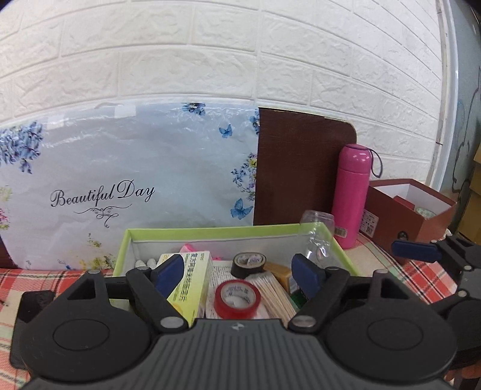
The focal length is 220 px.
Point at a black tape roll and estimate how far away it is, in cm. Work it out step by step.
Pixel: (248, 263)
Edge pixels: (231, 265), (263, 265)
Size in pixels = 263 - 231 = 32 px
Actual size ≈ 3.8 cm
Depth = focal length * actual size / size in pixels = 220 * 3.8 / 32 = 26.1 cm
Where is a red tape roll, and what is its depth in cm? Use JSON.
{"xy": [237, 298], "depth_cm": 20.8}
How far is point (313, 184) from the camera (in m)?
0.388
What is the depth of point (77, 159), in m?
0.246
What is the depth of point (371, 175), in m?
0.469
